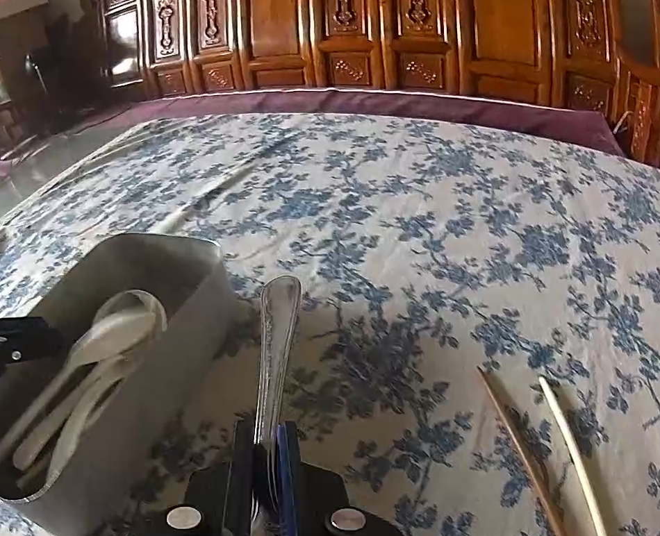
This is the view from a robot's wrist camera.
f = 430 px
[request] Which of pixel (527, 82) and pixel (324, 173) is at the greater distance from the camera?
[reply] pixel (527, 82)
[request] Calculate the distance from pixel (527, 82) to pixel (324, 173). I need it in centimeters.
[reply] 87.5 centimetres
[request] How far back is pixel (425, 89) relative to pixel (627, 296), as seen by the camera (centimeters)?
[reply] 85.9 centimetres
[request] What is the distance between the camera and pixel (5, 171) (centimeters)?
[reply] 122.8 centimetres
